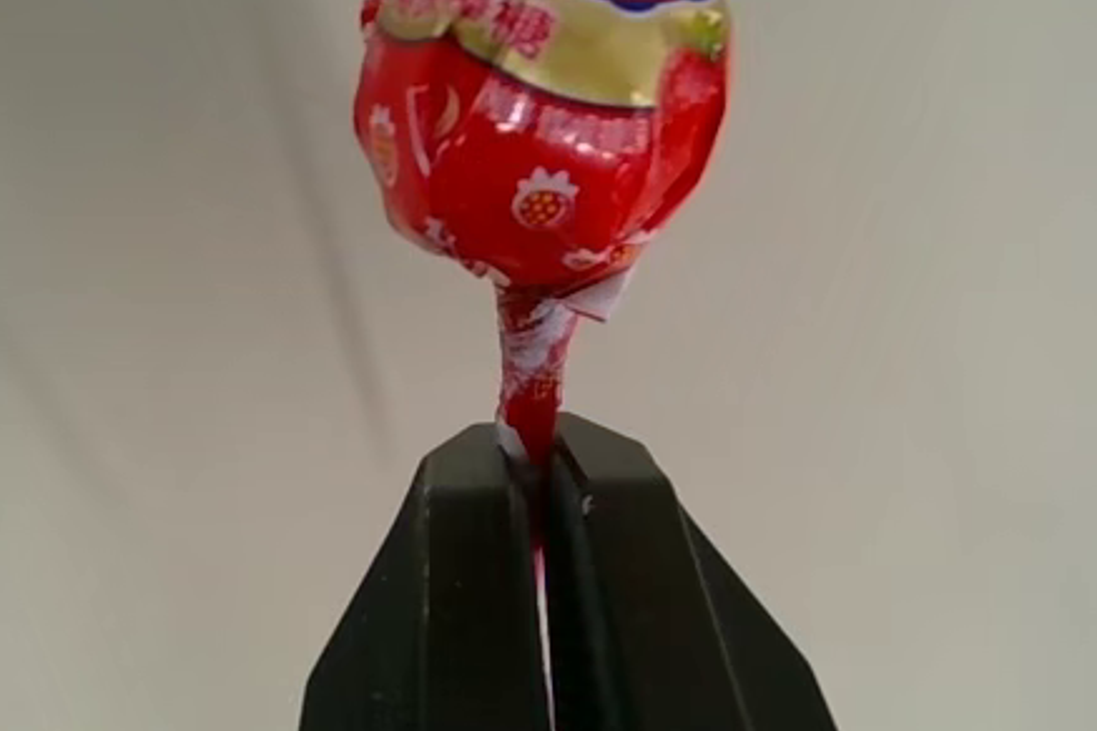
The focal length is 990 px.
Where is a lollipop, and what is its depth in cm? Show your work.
Location: (548, 36)
Edges: (366, 66), (660, 228)
Size in pixels = √((660 - 366)² + (228 - 66)²) = 336 px
Real size ≈ 2.6 cm
Distance = focal length × real size / size in pixels = 990 × 2.6 / 336 = 7.7 cm
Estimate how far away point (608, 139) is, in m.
0.072
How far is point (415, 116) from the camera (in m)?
0.075
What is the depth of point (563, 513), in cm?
8.2
